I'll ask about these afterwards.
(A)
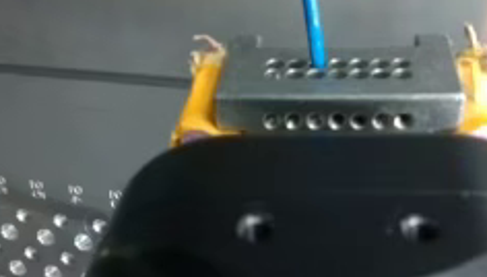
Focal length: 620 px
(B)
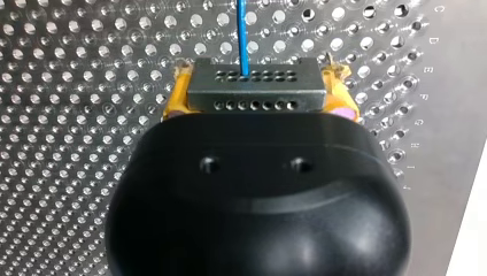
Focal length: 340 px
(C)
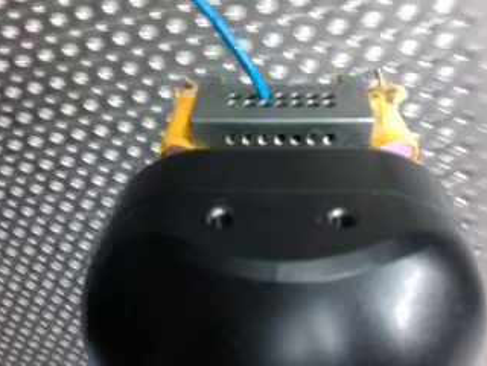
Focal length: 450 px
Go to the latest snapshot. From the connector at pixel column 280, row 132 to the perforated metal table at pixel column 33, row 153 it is 0.298 m.
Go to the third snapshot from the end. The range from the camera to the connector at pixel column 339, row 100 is 0.116 m.
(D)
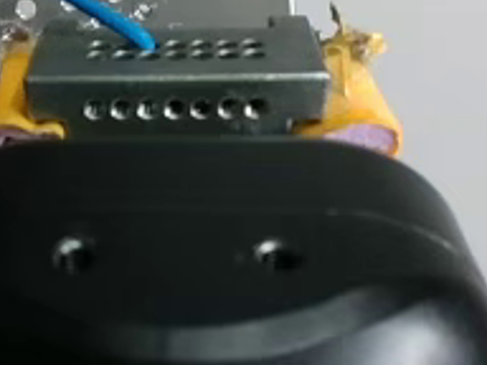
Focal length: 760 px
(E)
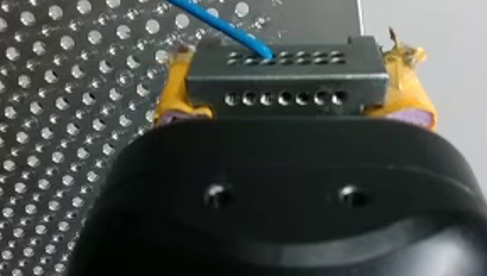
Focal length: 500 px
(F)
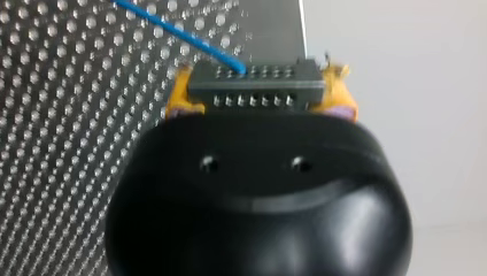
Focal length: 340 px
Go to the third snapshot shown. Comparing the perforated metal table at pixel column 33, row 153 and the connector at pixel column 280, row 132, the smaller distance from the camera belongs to the connector.
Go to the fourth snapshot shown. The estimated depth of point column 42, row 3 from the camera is 0.329 m.
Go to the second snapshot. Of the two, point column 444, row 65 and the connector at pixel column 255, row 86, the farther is point column 444, row 65.
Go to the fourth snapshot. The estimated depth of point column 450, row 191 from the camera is 0.392 m.
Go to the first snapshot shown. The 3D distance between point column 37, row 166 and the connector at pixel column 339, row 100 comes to 0.207 m.
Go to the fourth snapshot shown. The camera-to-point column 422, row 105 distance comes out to 0.371 m.
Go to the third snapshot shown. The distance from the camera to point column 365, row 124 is 0.138 m.
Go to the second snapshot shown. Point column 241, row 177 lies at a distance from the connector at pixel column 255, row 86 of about 0.052 m.
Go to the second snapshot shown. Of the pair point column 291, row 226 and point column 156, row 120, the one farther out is point column 156, row 120.
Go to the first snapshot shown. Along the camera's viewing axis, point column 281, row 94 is 0.118 m out.
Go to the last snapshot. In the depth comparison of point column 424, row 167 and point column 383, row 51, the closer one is point column 383, row 51.
